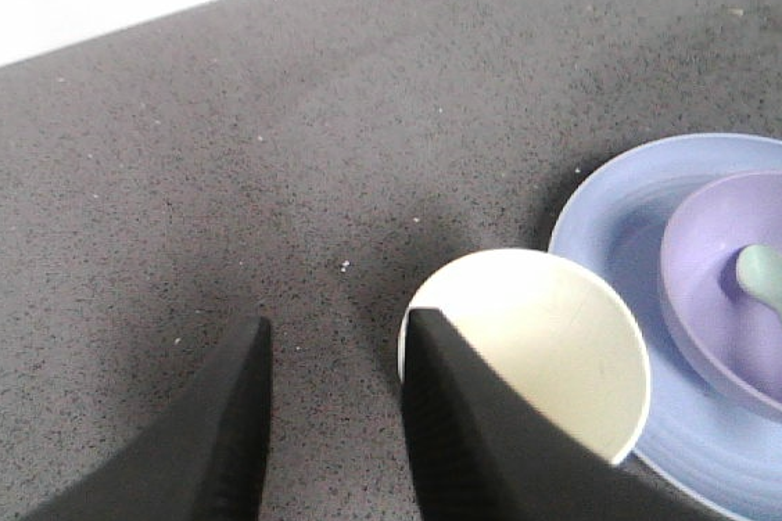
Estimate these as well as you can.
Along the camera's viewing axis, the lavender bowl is 369mm out.
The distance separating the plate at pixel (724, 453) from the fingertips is 297mm.
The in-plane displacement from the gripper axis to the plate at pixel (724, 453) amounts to 187mm right and 168mm down.
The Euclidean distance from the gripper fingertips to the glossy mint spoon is 353mm.
